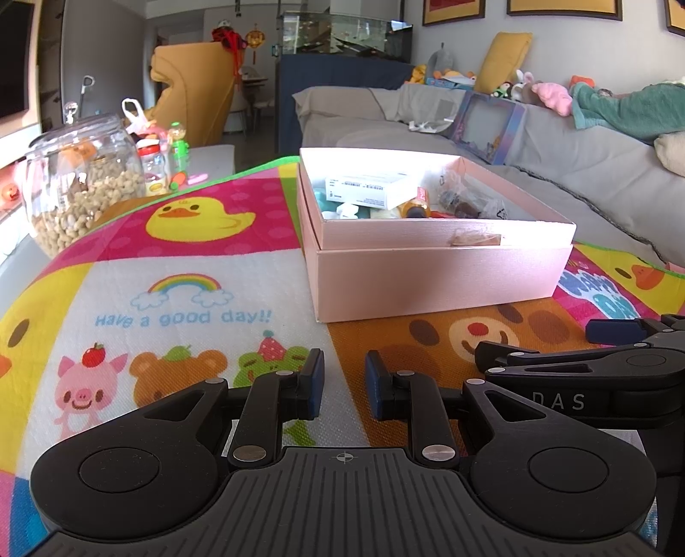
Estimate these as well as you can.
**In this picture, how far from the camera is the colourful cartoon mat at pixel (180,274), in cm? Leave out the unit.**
23.4

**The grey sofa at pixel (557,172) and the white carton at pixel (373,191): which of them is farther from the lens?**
grey sofa

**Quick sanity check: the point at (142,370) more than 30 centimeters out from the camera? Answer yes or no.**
no

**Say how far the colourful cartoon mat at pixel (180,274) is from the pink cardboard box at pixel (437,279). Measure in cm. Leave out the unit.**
19.4

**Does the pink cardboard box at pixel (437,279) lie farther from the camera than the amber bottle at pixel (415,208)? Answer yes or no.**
no

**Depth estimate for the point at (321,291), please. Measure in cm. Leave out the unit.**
18.5

